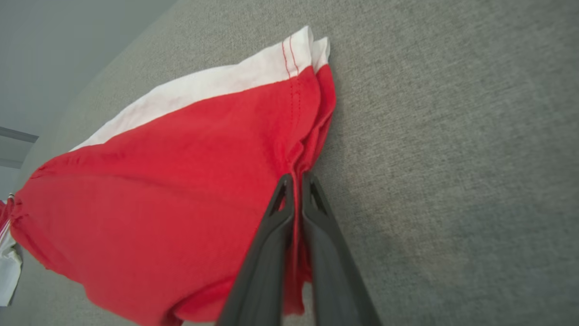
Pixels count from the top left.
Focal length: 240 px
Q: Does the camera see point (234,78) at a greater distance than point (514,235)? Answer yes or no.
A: yes
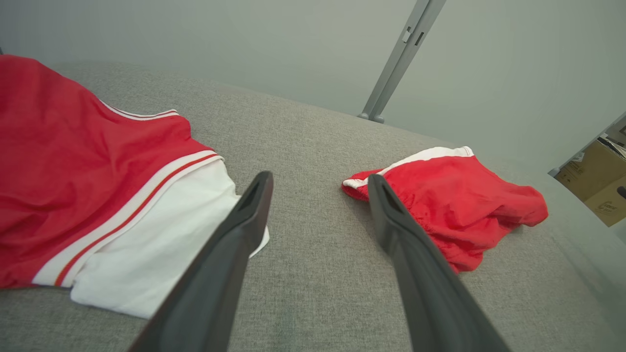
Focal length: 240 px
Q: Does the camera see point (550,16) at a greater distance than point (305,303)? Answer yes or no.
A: yes
